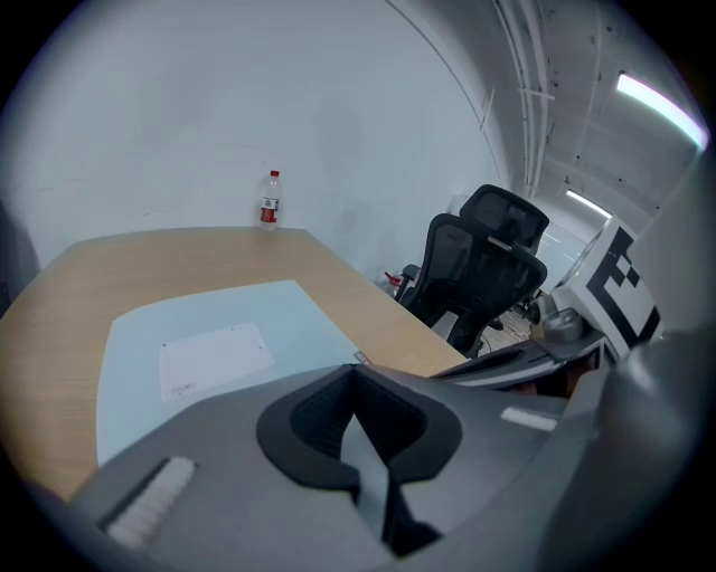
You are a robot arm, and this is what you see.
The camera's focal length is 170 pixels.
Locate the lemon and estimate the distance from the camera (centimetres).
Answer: No lemon visible
I want to know how far the small bottle is from the camera. Use centimetres. A rough figure will do. Just the number.
Answer: 55
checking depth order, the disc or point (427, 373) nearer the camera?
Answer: Not in view
Checking: how far is point (326, 163) from my camera right now in centimetres? A rough figure will do. Just the number.
Answer: 63
